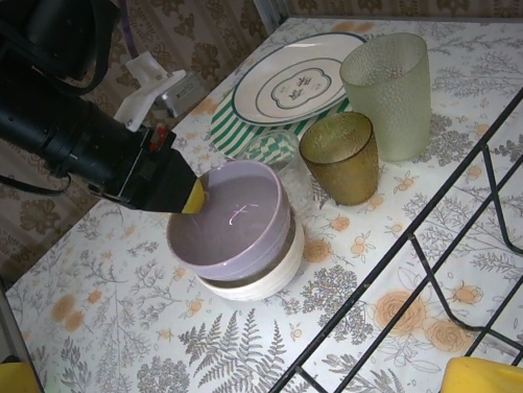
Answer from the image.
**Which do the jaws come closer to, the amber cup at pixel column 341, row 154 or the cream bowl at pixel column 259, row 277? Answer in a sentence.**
Of the amber cup at pixel column 341, row 154 and the cream bowl at pixel column 259, row 277, the one the claw is nearest to is the cream bowl.

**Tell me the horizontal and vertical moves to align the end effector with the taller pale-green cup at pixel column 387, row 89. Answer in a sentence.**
To aim the arm at the taller pale-green cup at pixel column 387, row 89, jog it 0.137 meters to the right and 0.028 meters up.

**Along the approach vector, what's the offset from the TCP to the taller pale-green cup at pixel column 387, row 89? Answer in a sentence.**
Projected onto the approach axis, the distance from the fingertips to the taller pale-green cup at pixel column 387, row 89 comes to 0.306 meters.

